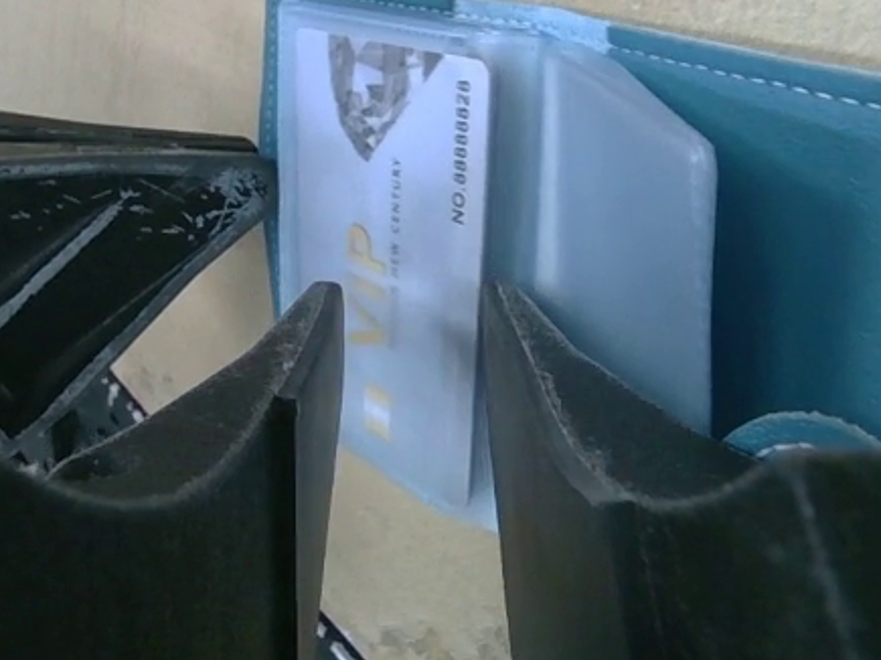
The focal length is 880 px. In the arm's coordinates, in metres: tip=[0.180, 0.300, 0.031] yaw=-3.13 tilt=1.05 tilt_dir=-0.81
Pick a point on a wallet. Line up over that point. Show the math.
Wallet: at (843, 235)
Going straight down, the gripper lands at: (448, 289)
Error right in the picture ≈ 0.064 m
Error up in the picture ≈ 0.020 m
Picture right, in the arm's axes = (cos(yaw), sin(yaw)) = (cos(-3.13), sin(-3.13)) = (-1.000, -0.012)
Picture up, in the arm's axes = (-sin(yaw), cos(yaw)) = (0.012, -1.000)
Move = error right * picture right + error up * picture up = 0.064 * (-1.000, -0.012) + 0.020 * (0.012, -1.000) = (-0.064, -0.021) m
Goal = tip + move = (0.180, 0.300) + (-0.064, -0.021) = (0.116, 0.279) m
Distance to move = sqrt((-0.064)^2 + (-0.021)^2) = 0.067 m
Lined up already (within 0.02 m)? 0.067 >= 0.02, so no
